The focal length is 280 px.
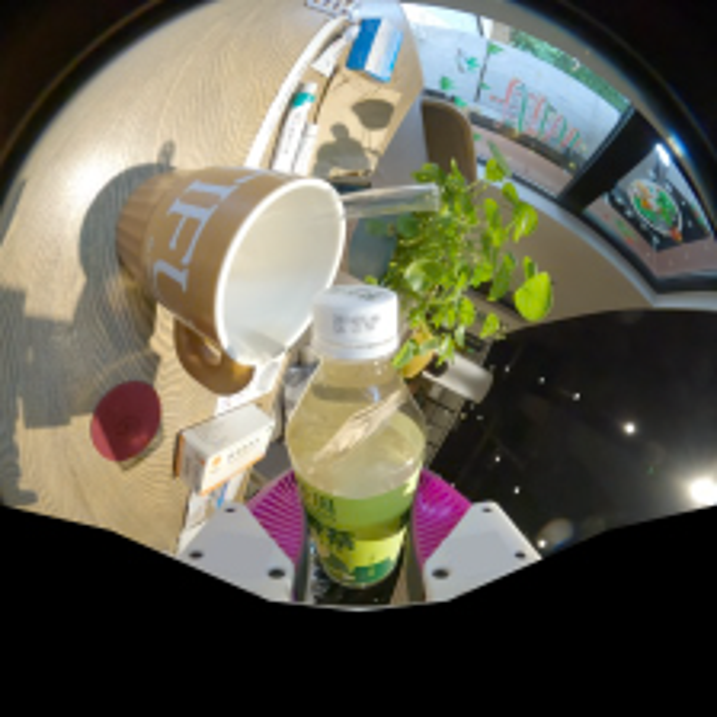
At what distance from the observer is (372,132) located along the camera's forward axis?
0.831 ft

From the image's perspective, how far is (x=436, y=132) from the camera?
86.9cm

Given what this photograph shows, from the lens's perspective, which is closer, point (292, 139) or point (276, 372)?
point (292, 139)

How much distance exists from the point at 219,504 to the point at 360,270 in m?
0.452

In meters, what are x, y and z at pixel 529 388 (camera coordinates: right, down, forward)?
(2.293, 0.432, 3.270)

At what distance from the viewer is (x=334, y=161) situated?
25.8cm

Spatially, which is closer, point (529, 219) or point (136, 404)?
point (136, 404)

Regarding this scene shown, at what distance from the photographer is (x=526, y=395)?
328.8 cm

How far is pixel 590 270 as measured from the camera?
55.83 inches

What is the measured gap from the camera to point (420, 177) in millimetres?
254

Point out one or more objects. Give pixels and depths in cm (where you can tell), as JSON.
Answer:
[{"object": "brown mug", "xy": [232, 264]}, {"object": "small dark red lid", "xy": [126, 417], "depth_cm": 17.6}, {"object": "green leafy plant", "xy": [465, 257], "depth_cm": 29.2}]

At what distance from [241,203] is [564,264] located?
232.0 centimetres

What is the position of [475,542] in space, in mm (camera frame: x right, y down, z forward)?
(38, 61, 71)

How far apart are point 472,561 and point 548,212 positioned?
5.866 ft

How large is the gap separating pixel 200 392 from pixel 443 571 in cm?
30.2

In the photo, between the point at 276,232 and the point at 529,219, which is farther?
the point at 529,219

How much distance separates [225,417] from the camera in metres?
0.344

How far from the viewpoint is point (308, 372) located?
1.099m
